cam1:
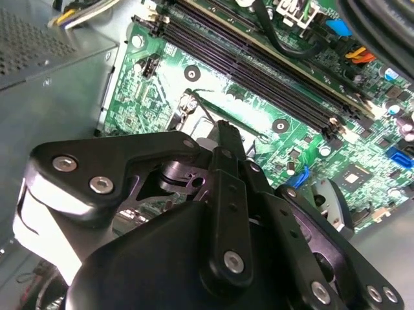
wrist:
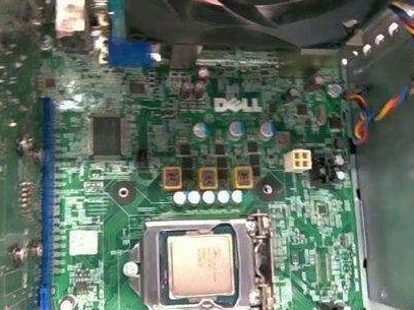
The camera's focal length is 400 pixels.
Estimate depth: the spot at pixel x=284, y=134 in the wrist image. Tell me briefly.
It's about 219 millimetres away.

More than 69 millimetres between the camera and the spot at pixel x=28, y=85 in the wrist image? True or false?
True.

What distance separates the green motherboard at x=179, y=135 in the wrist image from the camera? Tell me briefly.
213 millimetres or so.

